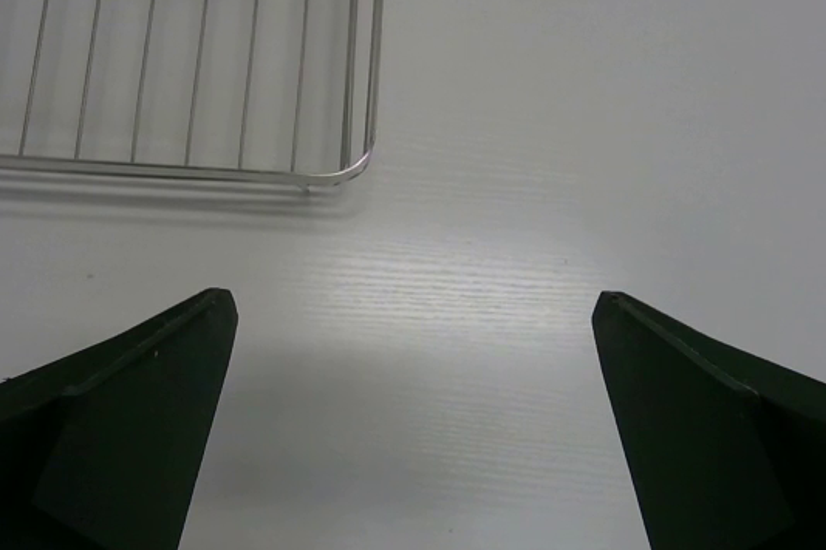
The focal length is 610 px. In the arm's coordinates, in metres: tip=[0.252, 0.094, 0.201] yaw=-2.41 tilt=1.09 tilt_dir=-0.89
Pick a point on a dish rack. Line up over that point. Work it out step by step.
Dish rack: pixel (127, 22)
Going straight down, the gripper lands at: (379, 335)
Offset right in the image ≈ -0.158 m
Offset up in the image ≈ 0.190 m
Image right, in the arm's axes = (cos(yaw), sin(yaw)) = (cos(-2.41), sin(-2.41)) = (-0.744, -0.668)
Image up, in the arm's axes = (-sin(yaw), cos(yaw)) = (0.668, -0.744)
Move = offset right * image right + offset up * image up = -0.158 * (-0.744, -0.668) + 0.190 * (0.668, -0.744) = (0.244, -0.036) m
Goal = tip + move = (0.252, 0.094) + (0.244, -0.036) = (0.496, 0.058) m
Distance to move = sqrt(0.244^2 + (-0.036)^2) = 0.247 m
Lined up before the move (within 0.02 m)? 0.247 >= 0.02, so no
